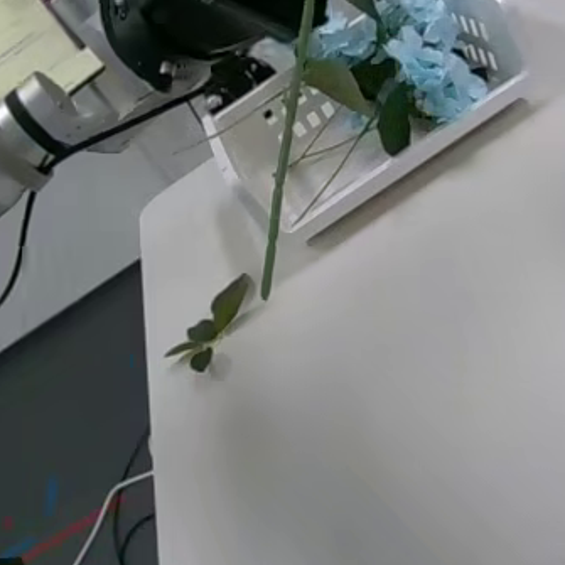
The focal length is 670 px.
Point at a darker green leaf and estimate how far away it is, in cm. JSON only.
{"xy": [393, 123], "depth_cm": 71.0}
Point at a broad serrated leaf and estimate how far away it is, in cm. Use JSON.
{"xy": [339, 83], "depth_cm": 79.9}
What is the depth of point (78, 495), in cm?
193.7
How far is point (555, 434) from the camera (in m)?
0.445
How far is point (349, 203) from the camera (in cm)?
74.3
